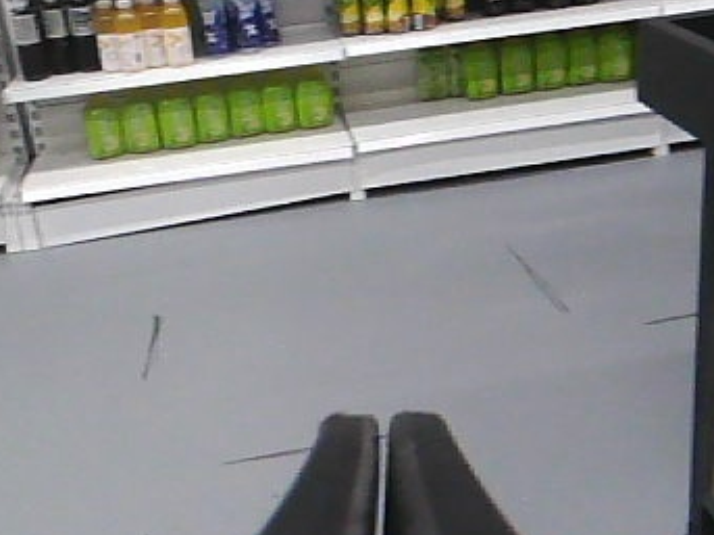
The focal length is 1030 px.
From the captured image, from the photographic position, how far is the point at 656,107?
3.934ft

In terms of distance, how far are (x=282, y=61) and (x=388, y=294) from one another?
0.82 metres

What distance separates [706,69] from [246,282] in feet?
5.20

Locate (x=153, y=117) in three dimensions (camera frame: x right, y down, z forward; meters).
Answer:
(-0.581, -0.426, 2.930)

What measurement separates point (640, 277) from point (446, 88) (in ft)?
3.63

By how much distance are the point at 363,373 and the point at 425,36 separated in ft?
3.88

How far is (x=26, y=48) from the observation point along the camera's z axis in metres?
2.79

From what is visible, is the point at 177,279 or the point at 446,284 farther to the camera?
the point at 177,279

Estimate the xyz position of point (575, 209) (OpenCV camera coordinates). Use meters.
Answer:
(0.573, -0.152, 2.687)

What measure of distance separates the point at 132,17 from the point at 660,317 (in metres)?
1.56

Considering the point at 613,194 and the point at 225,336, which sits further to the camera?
the point at 613,194

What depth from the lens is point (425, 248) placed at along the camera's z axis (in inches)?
100.55

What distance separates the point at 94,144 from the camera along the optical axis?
9.649ft

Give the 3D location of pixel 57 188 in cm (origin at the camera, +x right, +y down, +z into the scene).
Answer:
(-80.8, -21.3, 279.5)

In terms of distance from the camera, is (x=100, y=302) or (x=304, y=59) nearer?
(x=100, y=302)

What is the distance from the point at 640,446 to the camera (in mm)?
1712

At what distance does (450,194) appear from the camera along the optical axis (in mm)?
2873

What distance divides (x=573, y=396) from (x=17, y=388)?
3.651 feet

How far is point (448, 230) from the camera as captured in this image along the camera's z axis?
2647mm

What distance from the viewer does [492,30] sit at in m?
2.85

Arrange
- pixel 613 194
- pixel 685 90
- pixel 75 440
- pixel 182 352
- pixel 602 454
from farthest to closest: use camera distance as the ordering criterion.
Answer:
1. pixel 613 194
2. pixel 182 352
3. pixel 75 440
4. pixel 602 454
5. pixel 685 90

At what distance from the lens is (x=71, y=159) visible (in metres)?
3.02

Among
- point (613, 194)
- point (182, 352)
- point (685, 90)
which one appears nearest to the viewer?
point (685, 90)
